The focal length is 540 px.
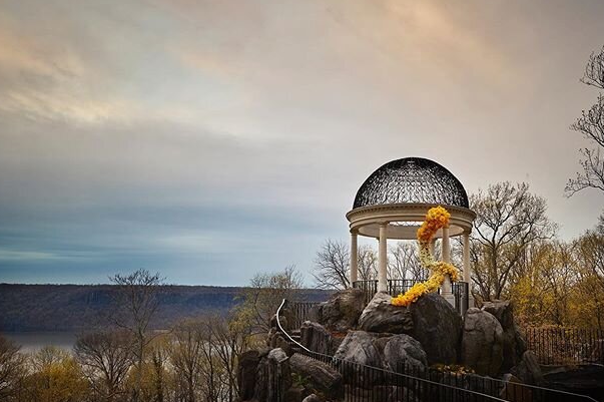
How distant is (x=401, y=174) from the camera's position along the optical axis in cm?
2393

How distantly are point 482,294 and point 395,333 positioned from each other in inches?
853

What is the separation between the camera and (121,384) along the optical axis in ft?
137

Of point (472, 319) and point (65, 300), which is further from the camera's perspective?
point (65, 300)

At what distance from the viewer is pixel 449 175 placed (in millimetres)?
24622

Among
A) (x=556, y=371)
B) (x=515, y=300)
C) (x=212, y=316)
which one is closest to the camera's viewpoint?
(x=556, y=371)

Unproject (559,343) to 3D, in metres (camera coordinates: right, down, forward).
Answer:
(12.04, 6.65, 24.88)

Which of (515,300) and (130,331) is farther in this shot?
(130,331)

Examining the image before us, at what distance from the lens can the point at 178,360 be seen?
145 ft

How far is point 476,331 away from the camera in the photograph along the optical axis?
18.1 meters

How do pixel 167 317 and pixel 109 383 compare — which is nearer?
pixel 109 383

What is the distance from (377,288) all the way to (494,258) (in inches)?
549

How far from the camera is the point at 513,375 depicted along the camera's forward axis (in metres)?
17.6

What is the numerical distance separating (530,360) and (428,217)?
6404 millimetres

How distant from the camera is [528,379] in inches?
735

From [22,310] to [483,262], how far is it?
2851 cm

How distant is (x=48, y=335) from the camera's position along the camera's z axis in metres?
40.4

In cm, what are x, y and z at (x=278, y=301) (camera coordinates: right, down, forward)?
(-185, 805, 4305)

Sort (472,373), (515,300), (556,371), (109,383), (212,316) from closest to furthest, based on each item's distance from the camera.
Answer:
(472,373) < (556,371) < (515,300) < (109,383) < (212,316)

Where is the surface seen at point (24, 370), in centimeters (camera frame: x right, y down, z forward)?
(-1718, 1048, 3336)

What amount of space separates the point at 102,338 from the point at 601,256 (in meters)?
36.2

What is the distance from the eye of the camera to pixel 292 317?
2295 cm

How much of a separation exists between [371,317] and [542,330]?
13.0 meters
